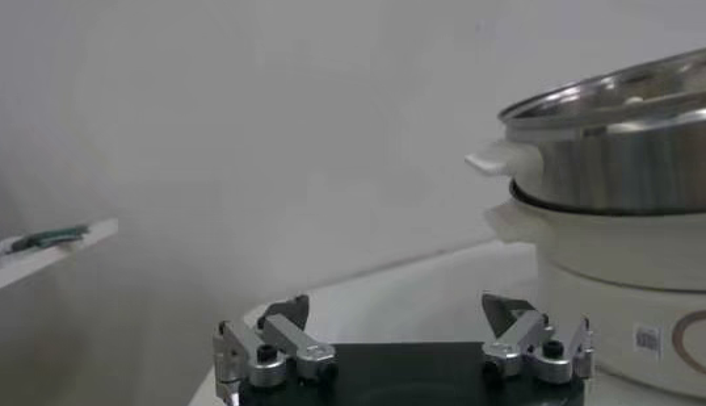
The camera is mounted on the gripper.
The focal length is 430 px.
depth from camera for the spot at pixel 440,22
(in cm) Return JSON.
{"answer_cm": 61.6}
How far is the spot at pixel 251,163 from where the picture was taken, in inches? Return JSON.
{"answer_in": 26.9}
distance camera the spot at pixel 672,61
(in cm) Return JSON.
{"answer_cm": 44.3}
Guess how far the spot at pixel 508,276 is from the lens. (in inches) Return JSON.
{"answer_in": 21.9}
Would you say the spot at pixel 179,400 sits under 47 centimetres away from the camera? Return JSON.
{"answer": false}
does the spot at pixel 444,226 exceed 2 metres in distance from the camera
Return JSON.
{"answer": false}
